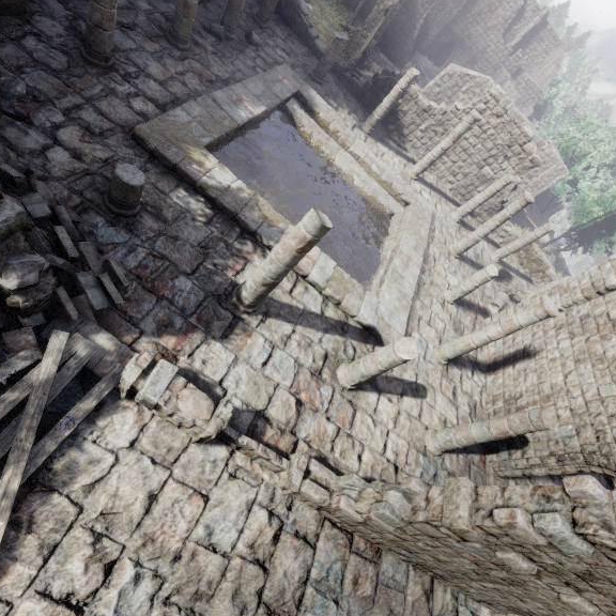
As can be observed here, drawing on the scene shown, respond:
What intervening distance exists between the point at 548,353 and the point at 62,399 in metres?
14.2

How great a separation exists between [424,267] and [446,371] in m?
4.69

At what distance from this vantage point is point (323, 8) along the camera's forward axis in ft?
103

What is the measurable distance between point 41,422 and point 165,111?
878 cm

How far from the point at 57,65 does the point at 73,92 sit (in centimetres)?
81

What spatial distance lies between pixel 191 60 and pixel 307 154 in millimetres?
4975

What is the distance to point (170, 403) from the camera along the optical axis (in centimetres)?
587

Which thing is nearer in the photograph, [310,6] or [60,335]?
[60,335]

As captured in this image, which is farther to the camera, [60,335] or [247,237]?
[247,237]

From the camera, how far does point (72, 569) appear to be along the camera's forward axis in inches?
188

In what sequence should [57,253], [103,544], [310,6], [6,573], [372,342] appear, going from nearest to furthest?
[6,573], [103,544], [57,253], [372,342], [310,6]

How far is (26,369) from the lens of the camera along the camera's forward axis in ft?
18.1

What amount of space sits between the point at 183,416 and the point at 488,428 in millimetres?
7333

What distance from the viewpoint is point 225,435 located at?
641 cm

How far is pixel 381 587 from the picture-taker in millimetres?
7144

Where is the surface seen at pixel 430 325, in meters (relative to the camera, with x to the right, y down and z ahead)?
(4.70, 0.69, 12.99)

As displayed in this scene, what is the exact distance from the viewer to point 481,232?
15.7 m

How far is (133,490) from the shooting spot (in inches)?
219

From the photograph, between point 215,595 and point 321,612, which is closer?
point 215,595

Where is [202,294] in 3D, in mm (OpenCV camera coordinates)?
(-2413, -298, 7921)

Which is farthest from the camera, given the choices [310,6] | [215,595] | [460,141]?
[310,6]

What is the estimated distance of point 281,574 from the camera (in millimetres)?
6227

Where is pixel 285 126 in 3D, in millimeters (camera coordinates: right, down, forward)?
(-914, -7308, 14020)
